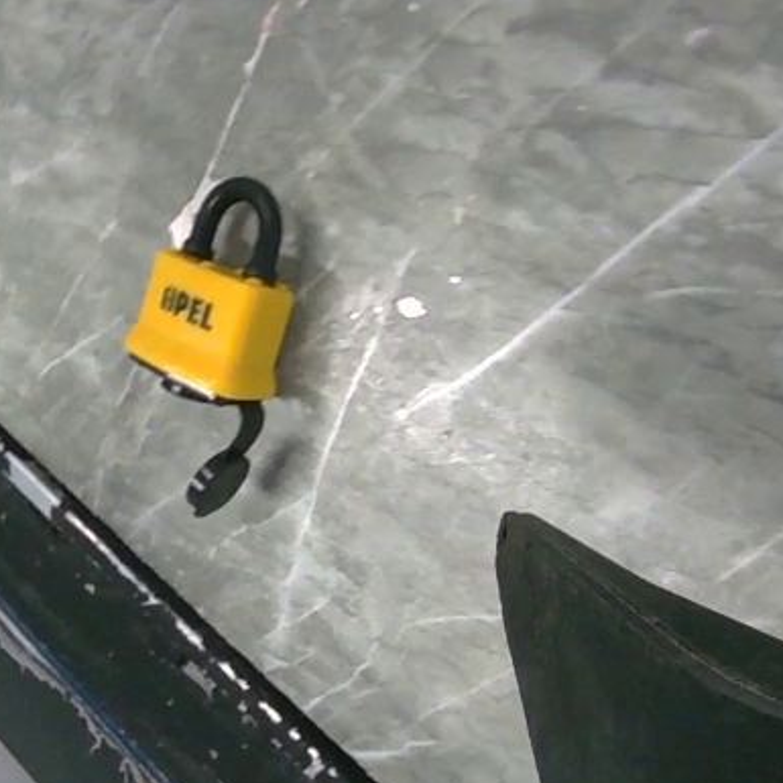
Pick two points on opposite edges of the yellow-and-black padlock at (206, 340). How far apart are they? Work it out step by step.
Physical size ≈ 4.6 cm
Edge pixels: (138, 317), (275, 364)
Size in pixels = √((275 - 138)² + (364 - 317)²) = 145 px
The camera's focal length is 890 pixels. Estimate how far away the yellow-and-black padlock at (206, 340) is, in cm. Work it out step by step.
Depth = focal length · physical size / size in pixels = 890 · 4.6 / 145 = 28.2 cm
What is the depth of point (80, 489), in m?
0.34
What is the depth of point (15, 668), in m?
0.37
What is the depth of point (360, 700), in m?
0.28
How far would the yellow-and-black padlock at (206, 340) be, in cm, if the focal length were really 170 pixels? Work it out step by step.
Depth = focal length · physical size / size in pixels = 170 · 4.6 / 145 = 5.4 cm
